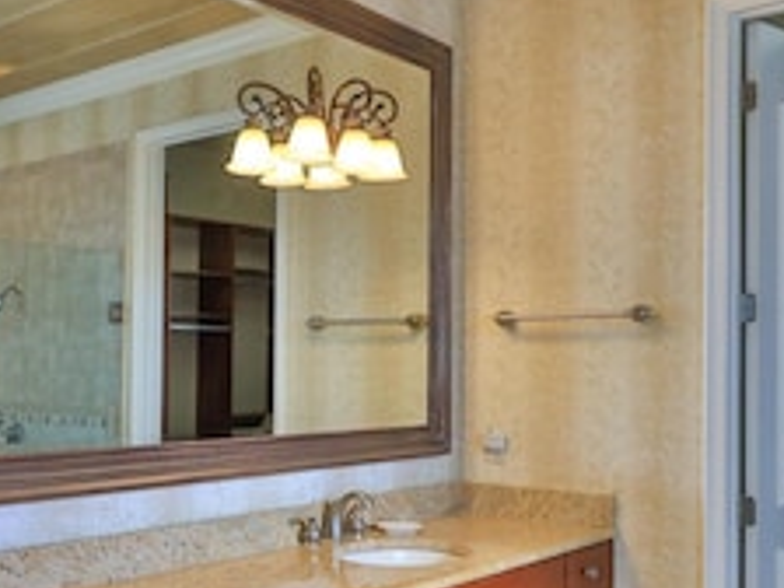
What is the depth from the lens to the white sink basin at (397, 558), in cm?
264.1
